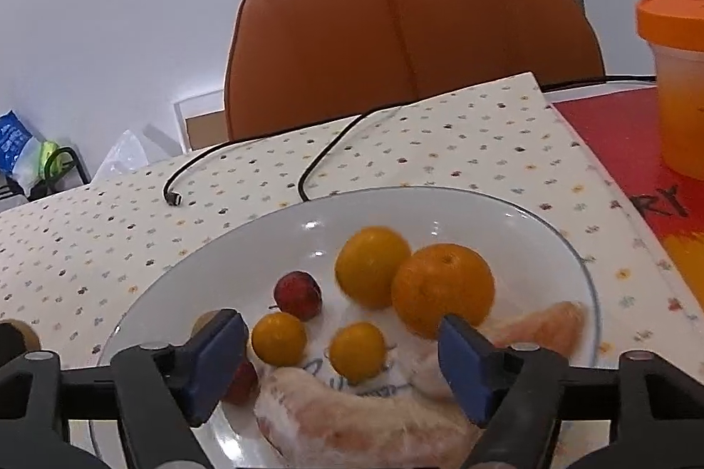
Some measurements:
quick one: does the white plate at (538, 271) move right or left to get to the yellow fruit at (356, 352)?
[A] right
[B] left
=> [B] left
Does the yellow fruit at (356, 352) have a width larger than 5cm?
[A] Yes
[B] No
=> [B] No
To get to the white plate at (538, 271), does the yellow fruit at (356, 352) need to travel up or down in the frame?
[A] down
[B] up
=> [B] up
